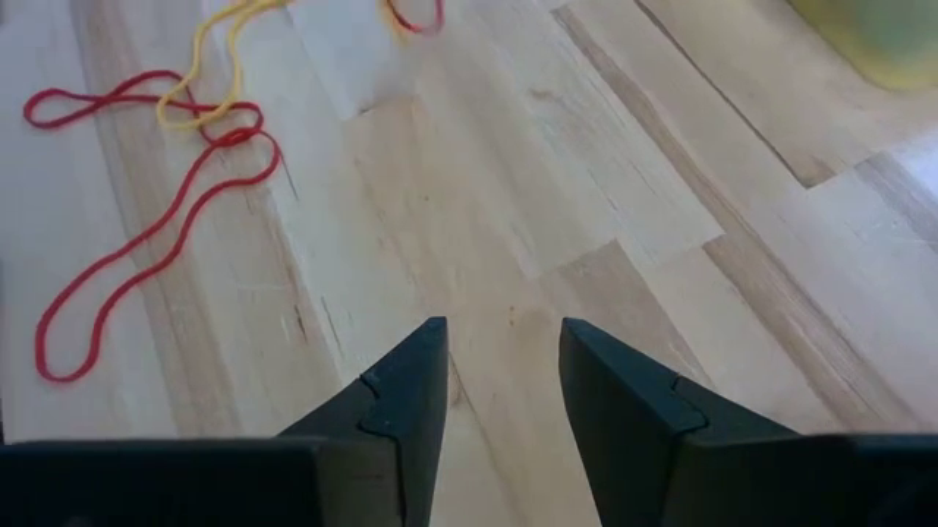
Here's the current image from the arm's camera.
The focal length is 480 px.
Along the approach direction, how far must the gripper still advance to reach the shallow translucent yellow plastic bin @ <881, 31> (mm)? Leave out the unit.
172
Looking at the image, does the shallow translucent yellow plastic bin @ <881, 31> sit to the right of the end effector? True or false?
true
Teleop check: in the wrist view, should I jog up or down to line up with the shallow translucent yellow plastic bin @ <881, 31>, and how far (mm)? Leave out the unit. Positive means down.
-81
